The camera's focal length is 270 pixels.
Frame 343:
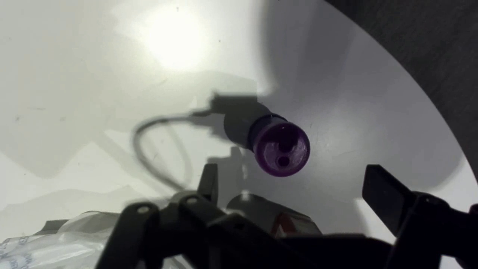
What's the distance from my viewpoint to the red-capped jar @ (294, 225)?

268 millimeters.

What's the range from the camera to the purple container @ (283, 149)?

225 millimeters.

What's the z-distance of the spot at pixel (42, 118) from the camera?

258 millimeters.

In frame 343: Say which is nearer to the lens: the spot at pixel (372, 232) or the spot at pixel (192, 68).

The spot at pixel (192, 68).

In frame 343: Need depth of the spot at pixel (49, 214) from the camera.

278 millimeters.

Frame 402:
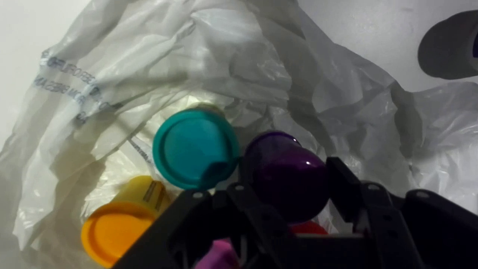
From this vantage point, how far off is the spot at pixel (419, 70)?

209 millimeters.

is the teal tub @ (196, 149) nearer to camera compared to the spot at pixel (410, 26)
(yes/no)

Yes.

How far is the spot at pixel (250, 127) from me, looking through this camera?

209 millimeters.

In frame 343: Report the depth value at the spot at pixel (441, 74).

1043 millimeters.

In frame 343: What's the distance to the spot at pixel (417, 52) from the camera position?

1020 millimeters.

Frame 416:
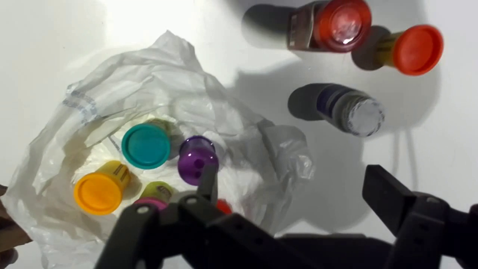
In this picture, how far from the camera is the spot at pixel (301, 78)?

340 millimeters.

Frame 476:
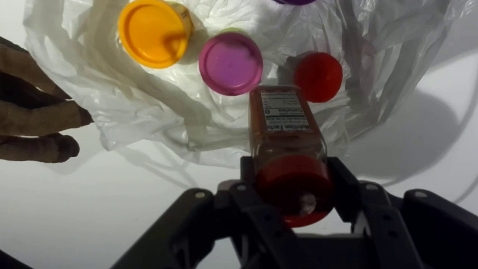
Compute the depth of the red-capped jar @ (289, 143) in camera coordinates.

156 millimeters.

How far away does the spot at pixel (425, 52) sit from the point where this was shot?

221 millimeters.

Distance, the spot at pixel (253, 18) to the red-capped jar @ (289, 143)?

140 millimeters.

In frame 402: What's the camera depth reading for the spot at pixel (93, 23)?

138 millimeters.

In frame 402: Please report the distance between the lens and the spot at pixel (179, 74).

173 millimeters.

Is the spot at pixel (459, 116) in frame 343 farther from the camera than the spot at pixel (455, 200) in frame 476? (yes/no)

Yes.

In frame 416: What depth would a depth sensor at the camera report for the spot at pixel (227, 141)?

320 millimeters.

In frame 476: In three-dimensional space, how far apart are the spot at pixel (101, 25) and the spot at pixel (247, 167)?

179 millimeters.

